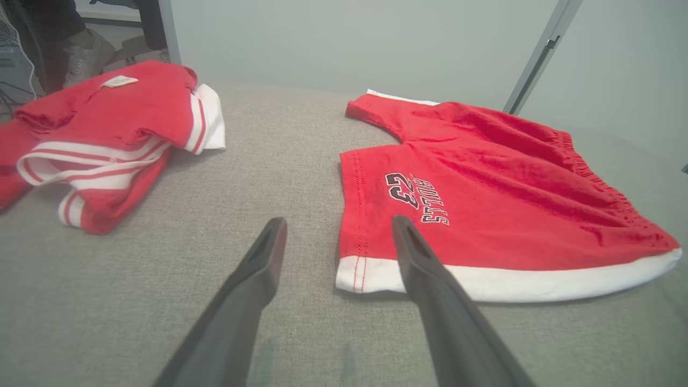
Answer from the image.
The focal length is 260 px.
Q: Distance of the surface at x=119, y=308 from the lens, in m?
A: 0.15 meters
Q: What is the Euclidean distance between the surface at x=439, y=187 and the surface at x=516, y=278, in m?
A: 0.10 meters
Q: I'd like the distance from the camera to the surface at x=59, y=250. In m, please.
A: 0.17 meters
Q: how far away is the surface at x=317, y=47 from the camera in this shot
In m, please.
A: 0.68 meters
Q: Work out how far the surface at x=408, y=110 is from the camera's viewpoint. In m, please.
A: 0.38 meters
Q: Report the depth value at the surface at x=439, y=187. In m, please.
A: 0.25 meters
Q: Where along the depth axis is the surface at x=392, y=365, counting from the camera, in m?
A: 0.15 meters
